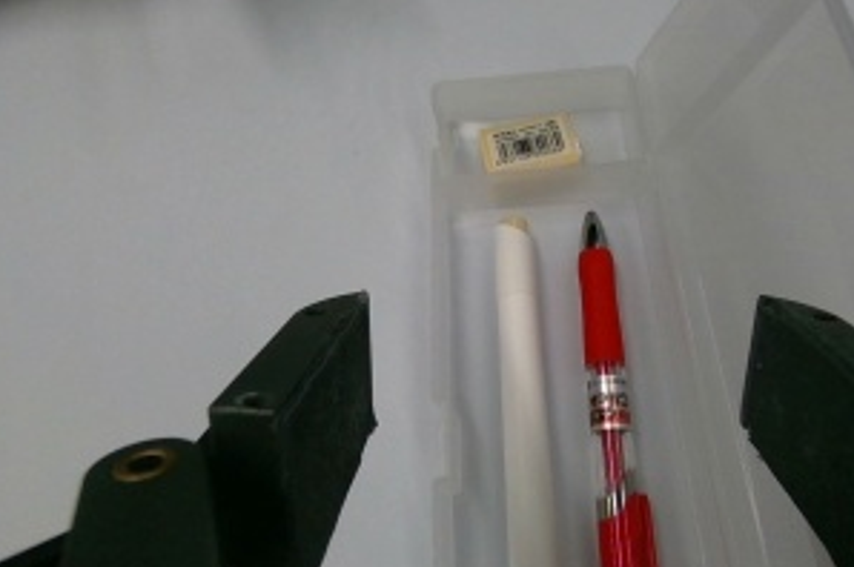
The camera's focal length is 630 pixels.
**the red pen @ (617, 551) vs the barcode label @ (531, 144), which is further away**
The barcode label.

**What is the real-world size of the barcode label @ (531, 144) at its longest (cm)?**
3.3 centimeters.

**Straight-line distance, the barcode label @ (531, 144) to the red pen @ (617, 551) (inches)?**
5.1 inches.

